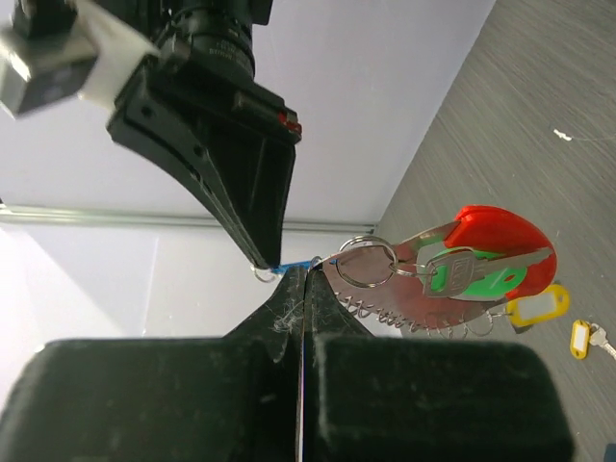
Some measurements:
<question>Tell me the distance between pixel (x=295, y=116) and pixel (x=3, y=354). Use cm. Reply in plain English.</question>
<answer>My estimate is 80.2 centimeters.</answer>
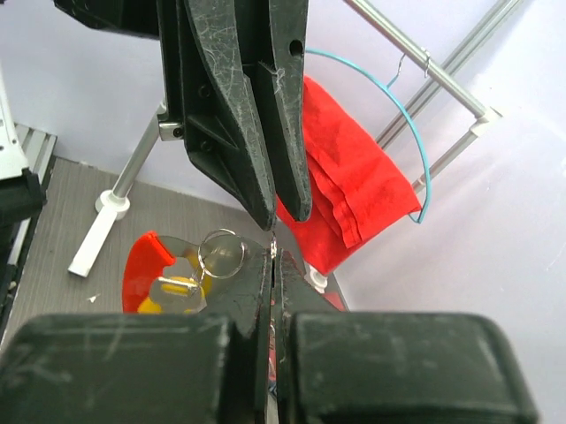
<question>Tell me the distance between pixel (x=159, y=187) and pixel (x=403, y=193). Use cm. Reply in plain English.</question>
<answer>My estimate is 54.3 centimeters.</answer>
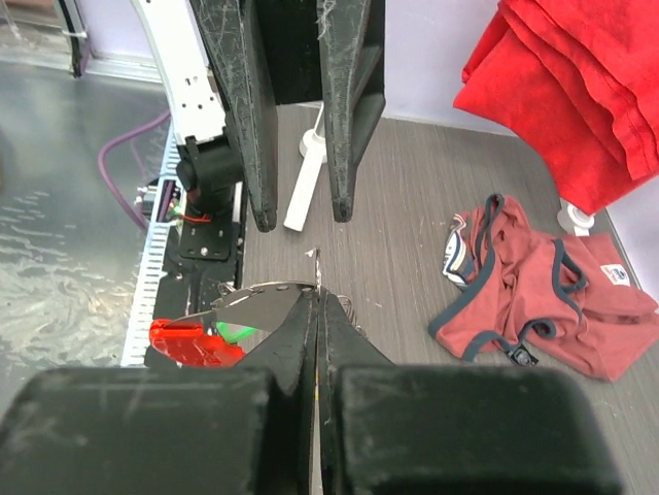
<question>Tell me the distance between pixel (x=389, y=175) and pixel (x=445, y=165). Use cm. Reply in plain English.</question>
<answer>My estimate is 12.4 centimeters.</answer>
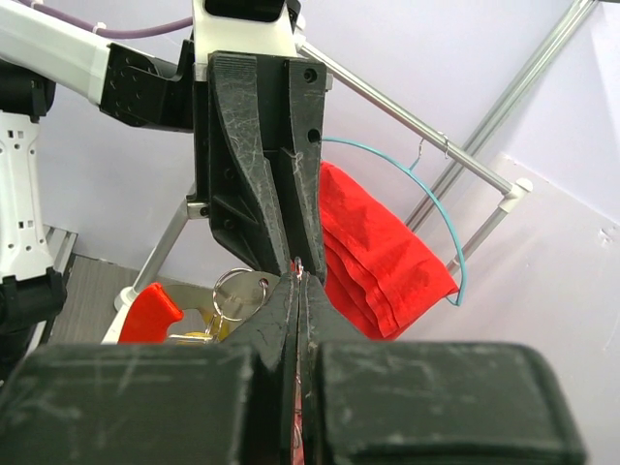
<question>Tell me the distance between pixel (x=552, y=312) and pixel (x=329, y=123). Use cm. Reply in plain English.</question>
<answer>My estimate is 55.5 centimeters.</answer>
